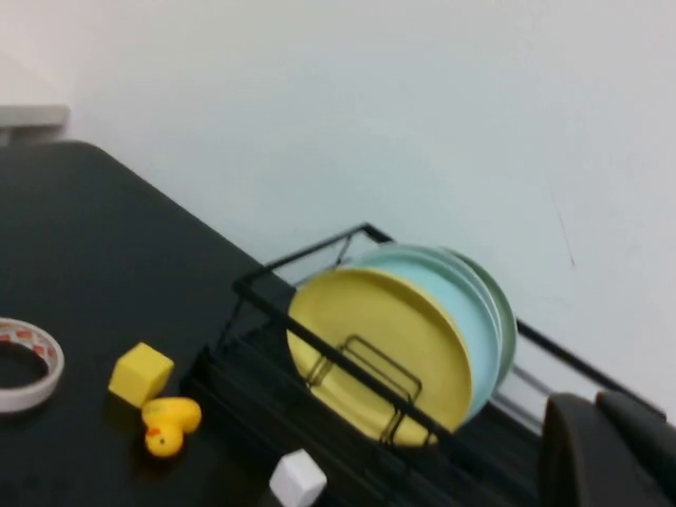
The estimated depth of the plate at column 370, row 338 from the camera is 62.1 centimeters.
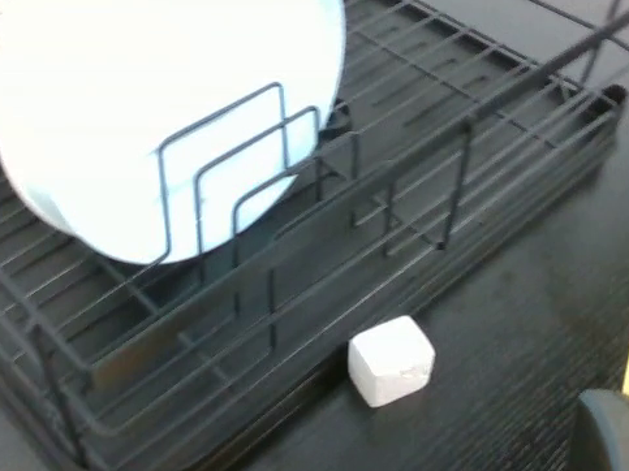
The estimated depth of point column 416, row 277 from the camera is 48.3 centimeters.
